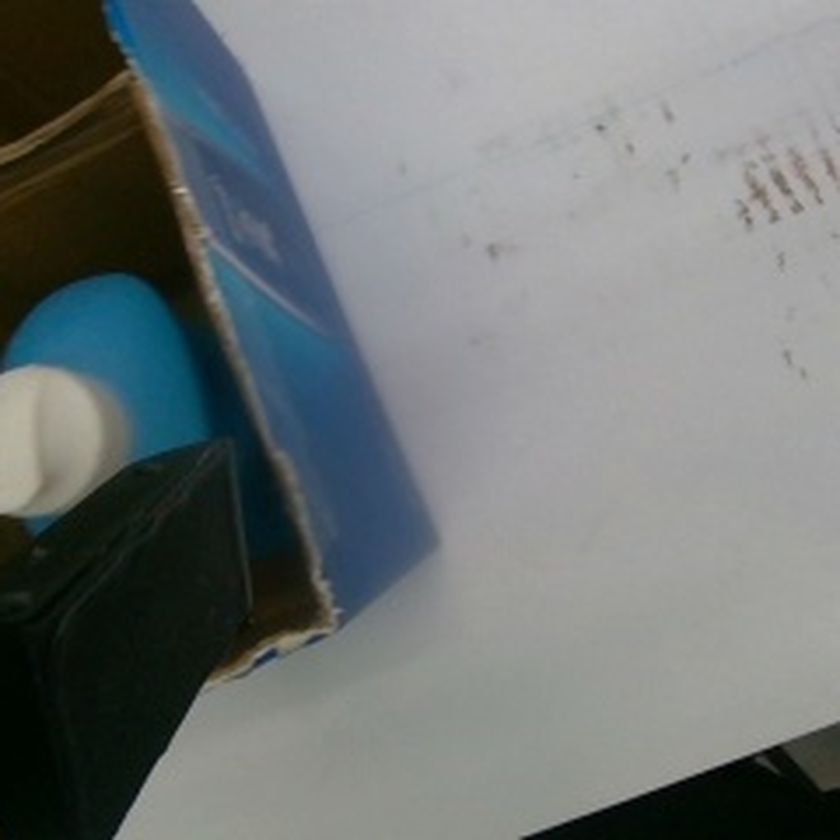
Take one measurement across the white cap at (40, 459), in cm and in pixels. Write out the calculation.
Actual span ~ 3.2 cm
Edge pixels: (40, 365), (40, 516)
Span in pixels = 516 - 365 = 151 px
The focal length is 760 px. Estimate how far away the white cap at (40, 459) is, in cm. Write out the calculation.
Distance from the camera = focal length * actual span / span in pixels = 760 * 3.2 / 151 = 16.1 cm
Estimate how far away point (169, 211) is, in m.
0.26
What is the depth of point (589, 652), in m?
0.35
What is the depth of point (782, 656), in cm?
34.7
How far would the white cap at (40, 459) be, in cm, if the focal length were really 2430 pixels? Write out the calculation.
Distance from the camera = focal length * actual span / span in pixels = 2430 * 3.2 / 151 = 51.5 cm
